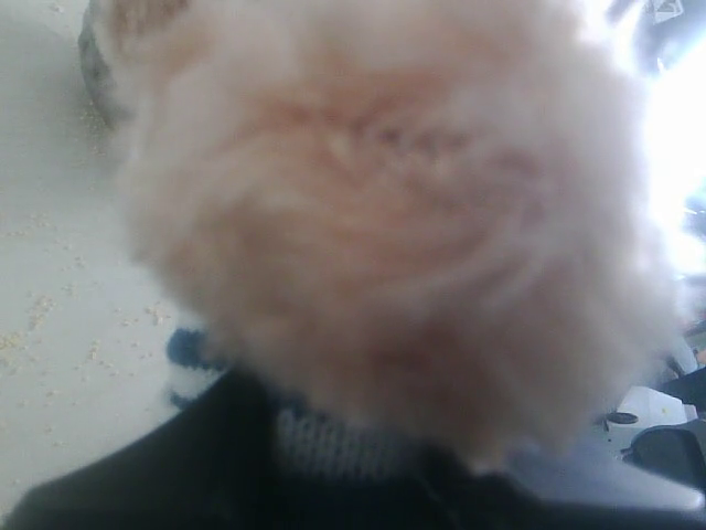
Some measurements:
[request] I need the actual distance from the spot at (131, 381) to the spot at (65, 175), not the on-screen one. Round it.
[reply] Roughly 0.12 metres.
[request] I need the actual distance from the spot at (105, 141) to the spot at (82, 283), not the on-screen one. Round it.
[reply] Roughly 0.10 metres.
[request] I need the actual distance from the spot at (47, 165) to the spot at (38, 191), not the on-screen one. Round it.
[reply] Roughly 0.02 metres.
[request] Which is closer to the camera if you compare the spot at (105, 141) and the spot at (38, 191)?
[reply] The spot at (38, 191).
